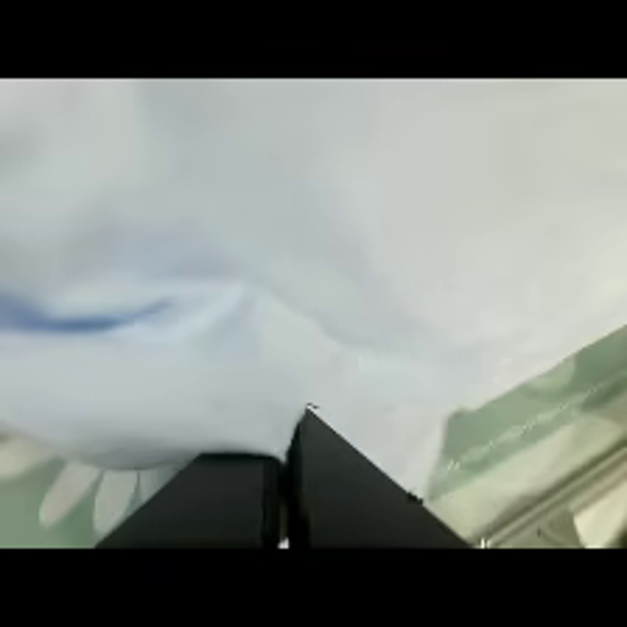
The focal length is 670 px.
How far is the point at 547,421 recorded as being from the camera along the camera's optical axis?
440 mm

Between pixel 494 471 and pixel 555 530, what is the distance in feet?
0.42

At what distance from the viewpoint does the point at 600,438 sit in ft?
1.64

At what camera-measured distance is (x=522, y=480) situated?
45.0cm

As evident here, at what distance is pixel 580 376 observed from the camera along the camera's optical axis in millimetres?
445

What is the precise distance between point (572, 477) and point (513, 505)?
71mm

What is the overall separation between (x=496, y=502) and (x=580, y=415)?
0.09 m

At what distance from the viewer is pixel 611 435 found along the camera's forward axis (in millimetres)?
512

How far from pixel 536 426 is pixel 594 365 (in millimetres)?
62

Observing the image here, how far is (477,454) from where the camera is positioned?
1.318 ft

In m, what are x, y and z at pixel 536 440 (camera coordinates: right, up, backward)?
(0.160, -0.077, -0.441)

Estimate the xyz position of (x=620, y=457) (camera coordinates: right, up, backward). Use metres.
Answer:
(0.260, -0.106, -0.534)

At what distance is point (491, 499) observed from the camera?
17.08 inches

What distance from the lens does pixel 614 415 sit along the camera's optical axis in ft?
1.64

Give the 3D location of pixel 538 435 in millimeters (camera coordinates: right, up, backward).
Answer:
(162, -73, -441)

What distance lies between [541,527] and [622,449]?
0.10 meters

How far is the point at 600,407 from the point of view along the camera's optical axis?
480 millimetres
